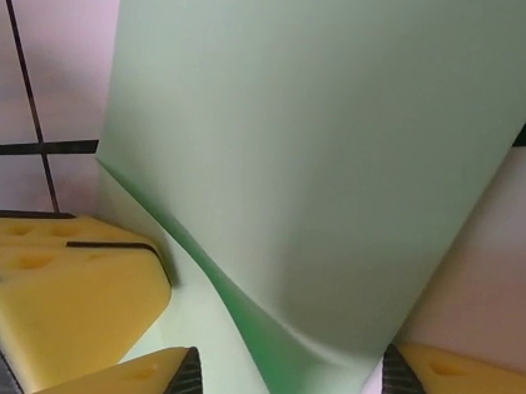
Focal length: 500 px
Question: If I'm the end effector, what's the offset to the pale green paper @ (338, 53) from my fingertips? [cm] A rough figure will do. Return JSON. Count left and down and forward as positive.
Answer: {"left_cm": -1, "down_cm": -6, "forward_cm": 2}

